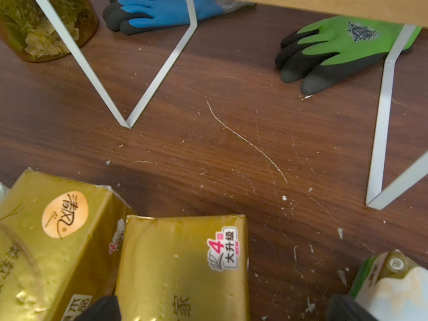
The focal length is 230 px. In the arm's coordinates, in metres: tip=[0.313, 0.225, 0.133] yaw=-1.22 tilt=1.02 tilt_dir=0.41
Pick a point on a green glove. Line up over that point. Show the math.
Green glove: pixel (344, 45)
Spot straight below the gripper: (223, 315)
Error right in the picture ≈ 0.156 m
Error up in the picture ≈ 0.283 m
Picture right, in the arm's axes = (cos(yaw), sin(yaw)) = (cos(-1.22), sin(-1.22)) = (0.344, -0.939)
Picture up, in the arm's axes = (-sin(yaw), cos(yaw)) = (0.939, 0.344)
Move = error right × picture right + error up × picture up = 0.156 × (0.344, -0.939) + 0.283 × (0.939, 0.344) = (0.319, -0.049) m
Target = tip + move = (0.313, 0.225) + (0.319, -0.049) = (0.632, 0.176) m
Distance to move = √(0.319² + (-0.049)²) = 0.323 m
Lined up before moving (within 0.02 m)? 0.323 ≥ 0.02, so no
